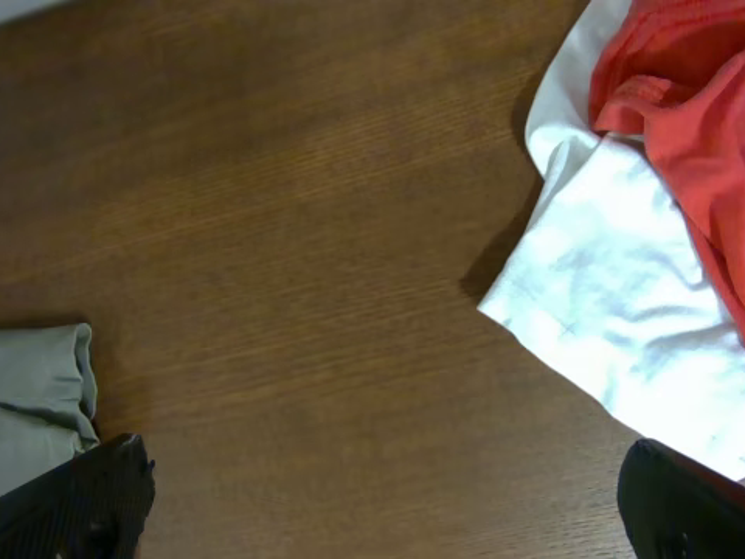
[request] Compute the distance along the gripper's forward axis from the finger tips to the white garment at x=604, y=300. In centimeters, please.
[reply] approximately 13.8cm
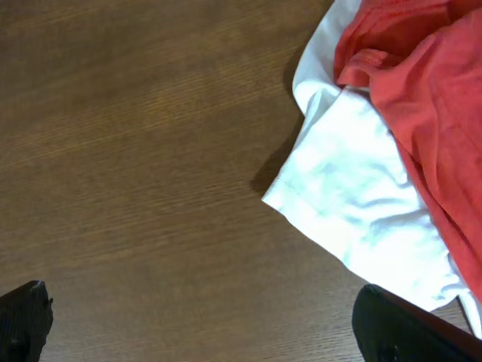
[request] Compute the distance along the gripper's forward axis from the finger tips to the white garment at x=341, y=191. In centimeters, please.
[reply] approximately 13.9cm
